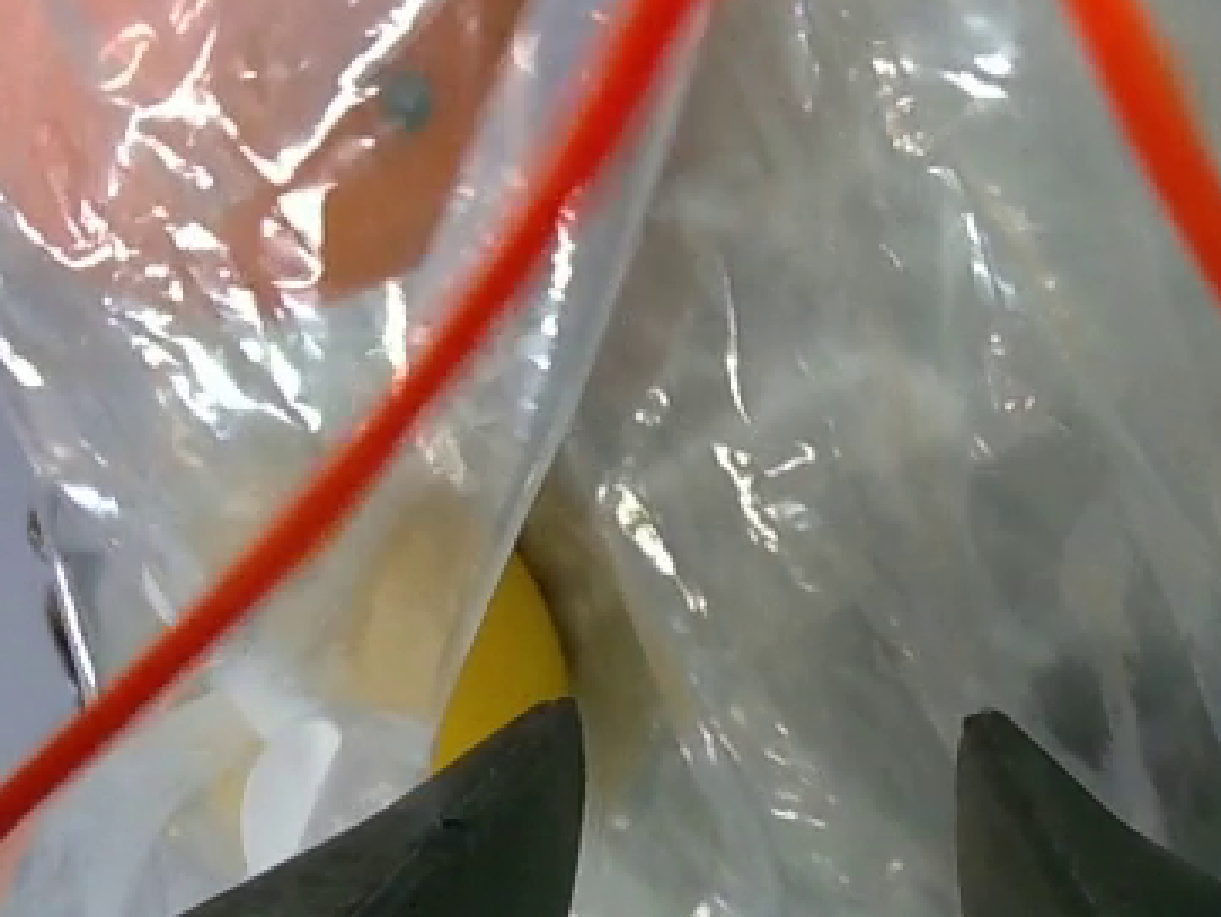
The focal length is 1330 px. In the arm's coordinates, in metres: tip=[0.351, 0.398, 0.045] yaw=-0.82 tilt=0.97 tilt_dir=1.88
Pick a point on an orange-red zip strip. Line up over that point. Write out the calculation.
Orange-red zip strip: at (1192, 208)
Going straight down, the gripper lands at: (935, 660)
Offset right in the image ≈ 0.028 m
Offset up in the image ≈ 0.061 m
Image right, in the arm's axes = (cos(yaw), sin(yaw)) = (cos(-0.82), sin(-0.82)) = (0.682, -0.731)
Image up, in the arm's axes = (-sin(yaw), cos(yaw)) = (0.731, 0.682)
Move = offset right × image right + offset up × image up = 0.028 × (0.682, -0.731) + 0.061 × (0.731, 0.682) = (0.064, 0.021) m
Goal = tip + move = (0.351, 0.398) + (0.064, 0.021) = (0.415, 0.419) m
Length of the move = √(0.064² + 0.021²) = 0.067 m
Lined up before moving (within 0.02 m)? 0.067 ≥ 0.02, so no
